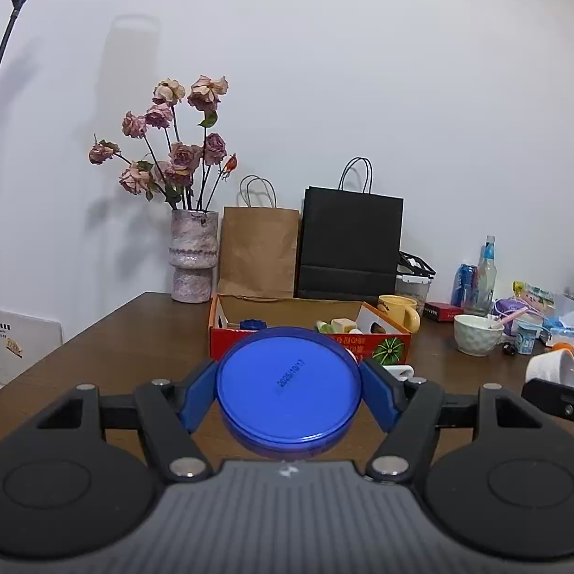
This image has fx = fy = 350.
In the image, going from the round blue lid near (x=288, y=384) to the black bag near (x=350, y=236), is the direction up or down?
up
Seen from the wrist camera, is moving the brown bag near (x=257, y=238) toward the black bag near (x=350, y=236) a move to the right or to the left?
right
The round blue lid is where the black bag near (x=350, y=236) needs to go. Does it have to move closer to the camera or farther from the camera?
closer
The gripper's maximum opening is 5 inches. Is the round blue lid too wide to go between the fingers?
nope
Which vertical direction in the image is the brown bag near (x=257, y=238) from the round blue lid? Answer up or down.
up
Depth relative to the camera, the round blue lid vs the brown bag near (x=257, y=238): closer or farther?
closer
